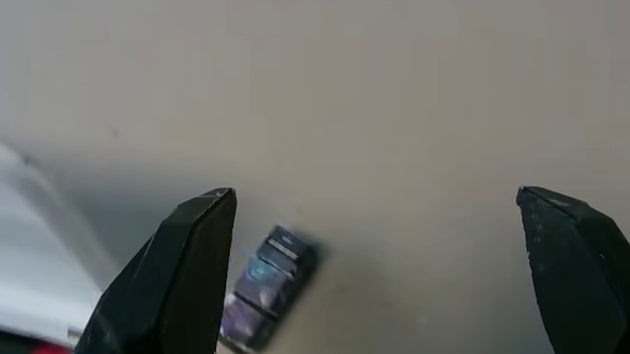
the tiny dark block how wide
In m, please. No need to be exact. Reply in plain English.
Edge to edge, the tiny dark block spans 0.02 m.
What is the maximum extent of the tiny dark block (m)? No need to be exact. Reply in plain English.
Judging from the image, the tiny dark block is about 0.04 m long.
